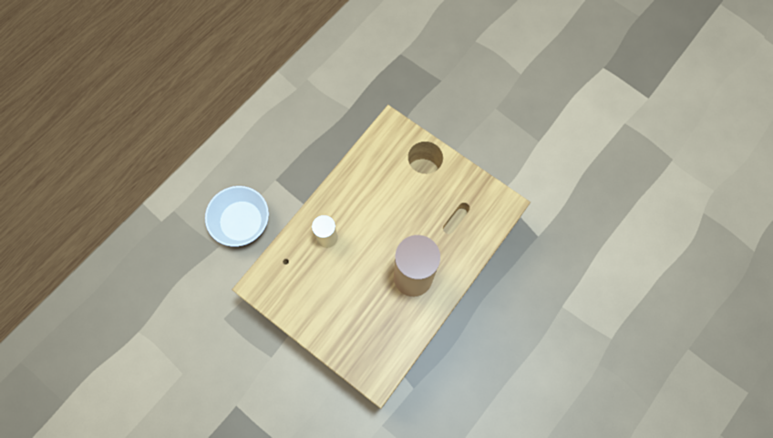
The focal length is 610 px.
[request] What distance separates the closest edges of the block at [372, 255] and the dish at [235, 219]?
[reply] 23 mm
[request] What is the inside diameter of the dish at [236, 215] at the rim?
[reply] 50 mm
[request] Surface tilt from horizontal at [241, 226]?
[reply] 0 deg
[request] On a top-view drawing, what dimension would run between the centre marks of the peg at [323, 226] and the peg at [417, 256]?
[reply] 72 mm
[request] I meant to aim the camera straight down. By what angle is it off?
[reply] 18 deg
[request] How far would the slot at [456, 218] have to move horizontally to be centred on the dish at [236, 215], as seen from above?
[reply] 178 mm
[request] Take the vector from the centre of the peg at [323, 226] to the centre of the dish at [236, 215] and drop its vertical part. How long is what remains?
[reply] 84 mm
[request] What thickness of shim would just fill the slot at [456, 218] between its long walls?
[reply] 9 mm
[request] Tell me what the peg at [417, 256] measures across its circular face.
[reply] 29 mm
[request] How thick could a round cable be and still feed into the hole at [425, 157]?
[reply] 28 mm
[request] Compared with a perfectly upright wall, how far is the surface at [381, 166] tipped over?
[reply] 90 deg
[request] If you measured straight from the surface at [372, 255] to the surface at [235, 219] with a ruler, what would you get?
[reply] 135 mm
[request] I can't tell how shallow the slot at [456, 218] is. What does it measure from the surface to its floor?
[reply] 16 mm
